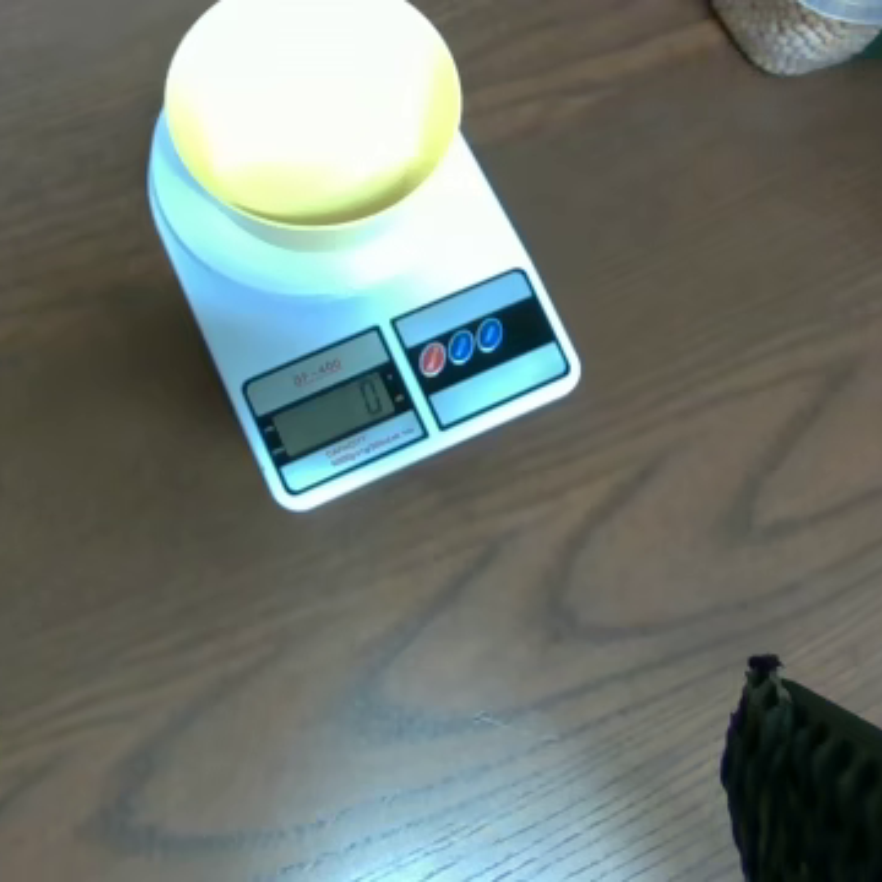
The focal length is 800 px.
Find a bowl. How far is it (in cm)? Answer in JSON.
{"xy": [305, 111], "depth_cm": 36.0}
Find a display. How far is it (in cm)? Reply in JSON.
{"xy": [334, 400], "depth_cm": 35.3}
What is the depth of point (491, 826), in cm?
32.9
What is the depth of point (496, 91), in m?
0.416
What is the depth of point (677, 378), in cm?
37.8
